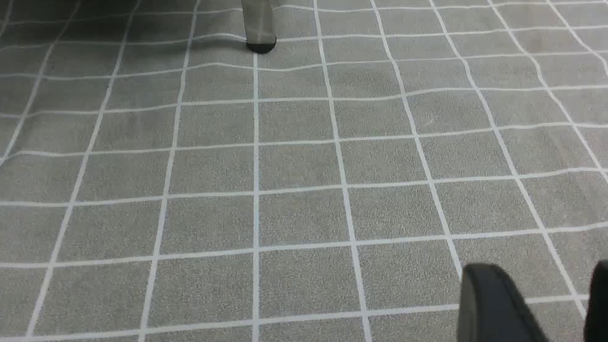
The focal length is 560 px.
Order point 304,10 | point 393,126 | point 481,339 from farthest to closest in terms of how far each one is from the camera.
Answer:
1. point 304,10
2. point 393,126
3. point 481,339

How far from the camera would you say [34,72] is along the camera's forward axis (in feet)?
1.289

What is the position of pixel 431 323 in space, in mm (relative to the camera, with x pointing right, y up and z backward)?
(56, -67, -246)

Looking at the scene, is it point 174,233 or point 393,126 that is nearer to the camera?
point 174,233

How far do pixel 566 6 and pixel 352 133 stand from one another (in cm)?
24.6

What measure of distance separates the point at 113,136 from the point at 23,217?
0.071 m

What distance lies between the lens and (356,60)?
40.3 cm

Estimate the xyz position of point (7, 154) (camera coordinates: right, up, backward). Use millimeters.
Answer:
(-171, 10, -332)

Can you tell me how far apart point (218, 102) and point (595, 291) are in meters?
0.293

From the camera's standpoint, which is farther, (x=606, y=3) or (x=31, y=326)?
(x=606, y=3)

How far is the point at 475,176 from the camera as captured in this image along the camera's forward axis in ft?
1.034

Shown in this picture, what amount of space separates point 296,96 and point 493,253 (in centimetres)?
16.5

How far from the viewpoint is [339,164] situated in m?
0.323

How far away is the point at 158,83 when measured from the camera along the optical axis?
0.381 metres

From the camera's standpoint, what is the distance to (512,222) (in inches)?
11.42

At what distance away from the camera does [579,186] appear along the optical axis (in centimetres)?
30.9

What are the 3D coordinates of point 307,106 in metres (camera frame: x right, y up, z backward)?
(0.002, 0.042, -0.364)

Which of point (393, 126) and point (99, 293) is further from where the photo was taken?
point (393, 126)

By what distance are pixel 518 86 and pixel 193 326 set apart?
0.267 m

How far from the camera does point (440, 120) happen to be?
0.353m

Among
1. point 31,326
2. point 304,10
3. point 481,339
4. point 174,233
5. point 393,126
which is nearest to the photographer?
point 481,339

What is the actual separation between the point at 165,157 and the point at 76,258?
78 millimetres

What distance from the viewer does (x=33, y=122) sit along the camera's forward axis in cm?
35.2
